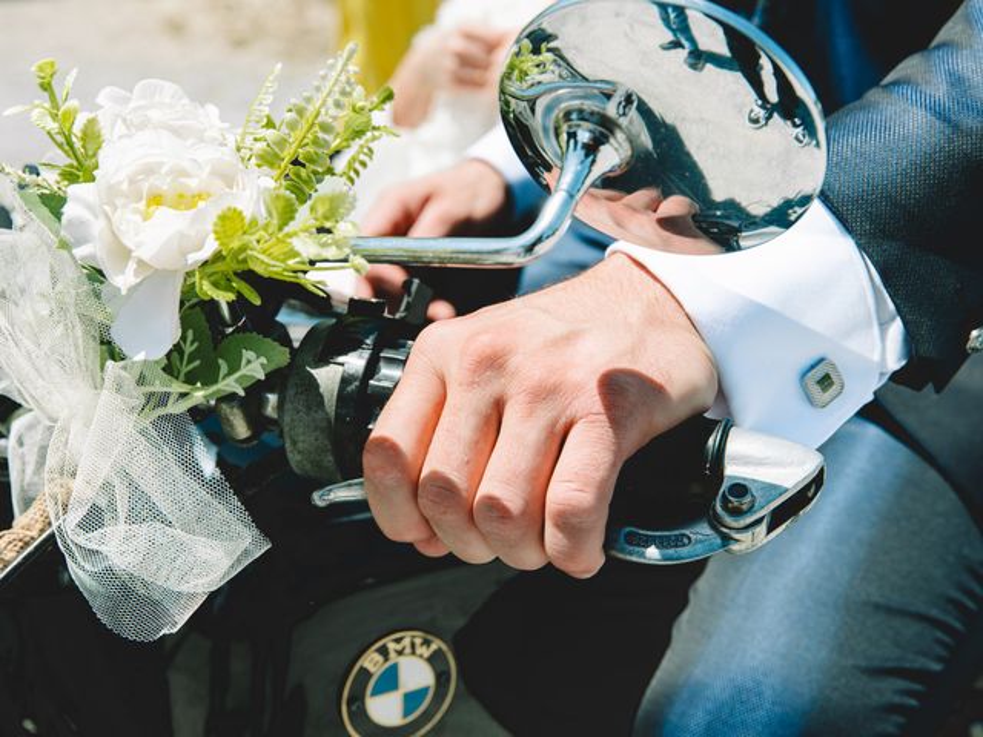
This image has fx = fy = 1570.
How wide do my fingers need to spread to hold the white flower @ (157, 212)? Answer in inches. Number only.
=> 3.7
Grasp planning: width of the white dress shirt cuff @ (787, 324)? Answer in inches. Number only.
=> 3.9
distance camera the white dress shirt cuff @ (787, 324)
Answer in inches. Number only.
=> 27.2
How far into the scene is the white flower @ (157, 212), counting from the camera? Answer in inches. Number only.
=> 21.3
